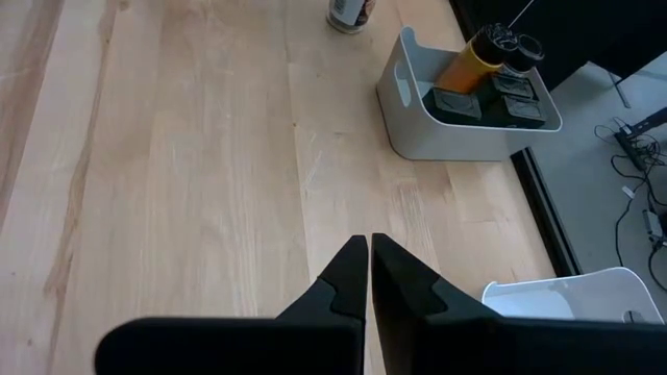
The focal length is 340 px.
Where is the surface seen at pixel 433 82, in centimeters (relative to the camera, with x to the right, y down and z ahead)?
(13.4, -14.8, 46.8)

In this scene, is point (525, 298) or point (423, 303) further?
point (525, 298)

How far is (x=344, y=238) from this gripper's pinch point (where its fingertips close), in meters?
0.230

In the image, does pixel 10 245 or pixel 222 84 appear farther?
pixel 222 84

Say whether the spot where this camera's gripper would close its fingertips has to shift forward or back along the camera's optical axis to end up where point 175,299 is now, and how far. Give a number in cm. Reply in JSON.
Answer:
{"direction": "forward", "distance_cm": 16.1}

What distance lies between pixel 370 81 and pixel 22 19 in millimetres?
375

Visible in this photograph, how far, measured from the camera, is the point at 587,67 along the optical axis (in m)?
2.437

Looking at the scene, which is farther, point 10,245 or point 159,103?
point 159,103

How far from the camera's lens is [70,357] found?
0.772 ft

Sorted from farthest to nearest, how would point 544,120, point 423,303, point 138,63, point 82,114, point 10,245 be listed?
point 544,120 → point 138,63 → point 82,114 → point 10,245 → point 423,303

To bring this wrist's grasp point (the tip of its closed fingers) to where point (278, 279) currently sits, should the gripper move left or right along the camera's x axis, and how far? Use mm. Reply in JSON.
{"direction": "left", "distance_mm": 62}

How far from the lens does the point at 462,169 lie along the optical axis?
42.6cm

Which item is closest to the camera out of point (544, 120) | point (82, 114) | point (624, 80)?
point (82, 114)

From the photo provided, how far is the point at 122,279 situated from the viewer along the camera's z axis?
26.5cm

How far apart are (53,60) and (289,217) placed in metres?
0.275

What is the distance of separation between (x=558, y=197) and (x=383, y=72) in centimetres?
168.2

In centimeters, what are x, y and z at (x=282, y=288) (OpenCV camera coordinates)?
(-4.7, 8.7, 29.9)

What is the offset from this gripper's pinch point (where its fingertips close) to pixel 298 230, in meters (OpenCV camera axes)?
(-0.047, 0.021, 0.217)

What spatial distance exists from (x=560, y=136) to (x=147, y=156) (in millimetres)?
2254

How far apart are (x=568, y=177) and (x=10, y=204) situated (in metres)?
2.185

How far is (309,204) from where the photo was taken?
1.121ft

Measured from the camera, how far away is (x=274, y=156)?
35.3 cm

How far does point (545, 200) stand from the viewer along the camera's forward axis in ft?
1.391

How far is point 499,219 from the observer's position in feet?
1.347

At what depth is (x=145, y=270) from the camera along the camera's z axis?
27.2cm

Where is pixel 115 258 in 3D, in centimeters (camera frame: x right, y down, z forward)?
(-17.8, 5.6, 26.9)

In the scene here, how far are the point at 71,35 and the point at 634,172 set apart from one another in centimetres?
269.9
